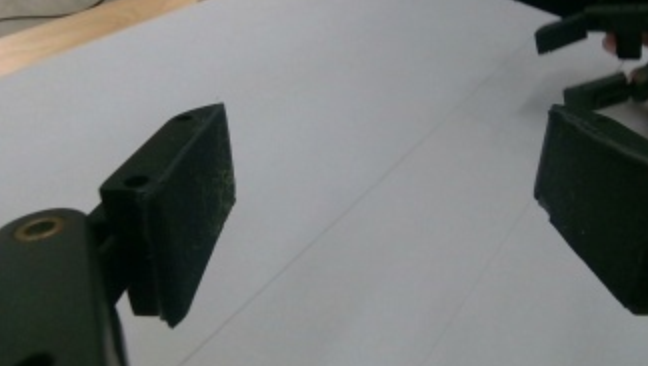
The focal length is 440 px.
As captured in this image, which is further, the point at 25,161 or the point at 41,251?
the point at 25,161

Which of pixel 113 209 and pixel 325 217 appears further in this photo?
pixel 325 217

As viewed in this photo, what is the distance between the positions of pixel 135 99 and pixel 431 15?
1.073 ft

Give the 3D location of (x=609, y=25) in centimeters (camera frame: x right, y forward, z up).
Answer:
(22.8, 32.4, 12.6)

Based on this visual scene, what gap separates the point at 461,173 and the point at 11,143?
0.323 metres

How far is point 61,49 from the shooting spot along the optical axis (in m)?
0.447

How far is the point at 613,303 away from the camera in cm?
24.5

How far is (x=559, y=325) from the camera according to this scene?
0.236 metres

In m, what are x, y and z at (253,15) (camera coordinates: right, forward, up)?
(-0.074, 0.463, 0.179)

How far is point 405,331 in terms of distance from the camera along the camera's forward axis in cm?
23.3

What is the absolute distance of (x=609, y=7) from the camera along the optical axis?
326 mm

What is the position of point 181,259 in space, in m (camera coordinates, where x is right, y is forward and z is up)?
(-0.027, 0.084, -0.014)

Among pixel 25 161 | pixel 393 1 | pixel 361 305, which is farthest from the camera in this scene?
pixel 393 1

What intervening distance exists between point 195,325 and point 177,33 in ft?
1.005

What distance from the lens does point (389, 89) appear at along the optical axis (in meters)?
0.382

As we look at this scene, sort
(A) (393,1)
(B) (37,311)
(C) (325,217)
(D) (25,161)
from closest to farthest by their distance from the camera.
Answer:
1. (B) (37,311)
2. (C) (325,217)
3. (D) (25,161)
4. (A) (393,1)

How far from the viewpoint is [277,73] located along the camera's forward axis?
1.284ft

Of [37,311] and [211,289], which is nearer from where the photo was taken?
[37,311]

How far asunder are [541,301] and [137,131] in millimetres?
300

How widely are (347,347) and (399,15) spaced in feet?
1.253

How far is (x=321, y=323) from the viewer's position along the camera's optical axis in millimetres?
235

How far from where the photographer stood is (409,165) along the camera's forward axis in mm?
318

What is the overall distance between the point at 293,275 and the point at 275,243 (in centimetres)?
2.5
